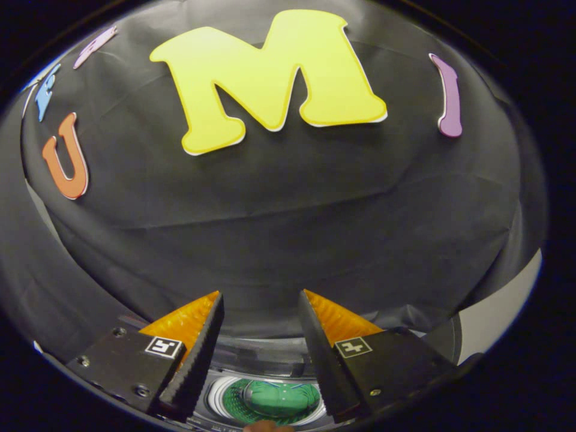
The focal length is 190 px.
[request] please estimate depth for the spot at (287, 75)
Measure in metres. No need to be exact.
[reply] roughly 0.21 metres
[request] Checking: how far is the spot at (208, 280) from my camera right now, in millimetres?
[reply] roughly 493 millimetres
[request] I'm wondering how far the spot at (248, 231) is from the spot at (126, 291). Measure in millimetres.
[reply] roughly 764 millimetres
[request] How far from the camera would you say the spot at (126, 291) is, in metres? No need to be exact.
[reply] roughly 0.58 metres
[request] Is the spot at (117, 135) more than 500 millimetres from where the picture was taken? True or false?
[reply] false
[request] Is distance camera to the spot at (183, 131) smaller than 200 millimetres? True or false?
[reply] false
